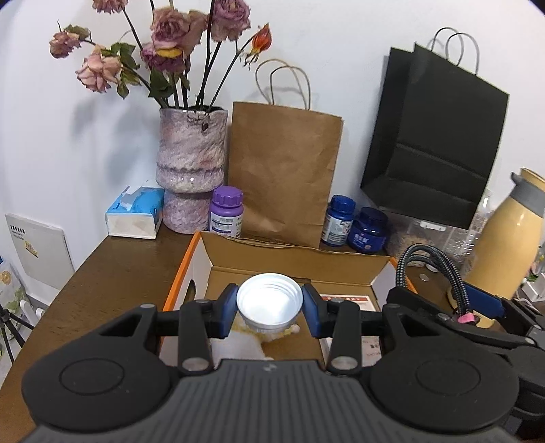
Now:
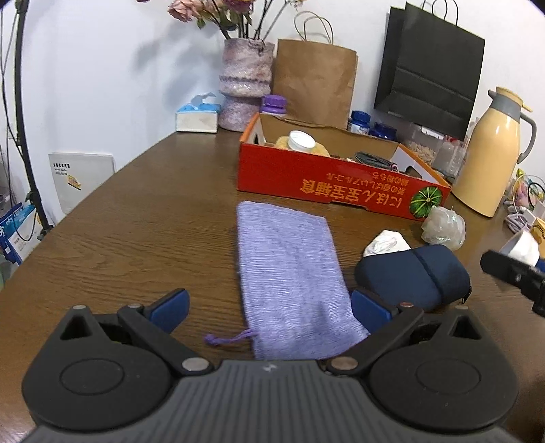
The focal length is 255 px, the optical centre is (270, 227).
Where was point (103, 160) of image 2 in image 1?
[54, 233]
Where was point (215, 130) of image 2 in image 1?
[153, 236]
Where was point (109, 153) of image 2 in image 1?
[59, 226]
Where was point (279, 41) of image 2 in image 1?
[235, 104]
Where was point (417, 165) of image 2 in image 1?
hidden
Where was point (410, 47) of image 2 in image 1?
[416, 111]
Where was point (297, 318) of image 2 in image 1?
out of view
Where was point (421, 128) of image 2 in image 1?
[419, 222]
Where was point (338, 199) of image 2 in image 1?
hidden
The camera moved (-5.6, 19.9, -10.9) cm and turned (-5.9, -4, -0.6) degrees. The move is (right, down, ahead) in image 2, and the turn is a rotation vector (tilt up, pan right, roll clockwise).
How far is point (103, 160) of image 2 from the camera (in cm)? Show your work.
Match in image 1: (54, 233)
Lens distortion: too large to triangulate
Depth ≈ 78.6 cm
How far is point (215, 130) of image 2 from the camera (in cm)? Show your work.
Match in image 1: (153, 236)
Lens distortion: too large to triangulate
Depth ≈ 56.5 cm
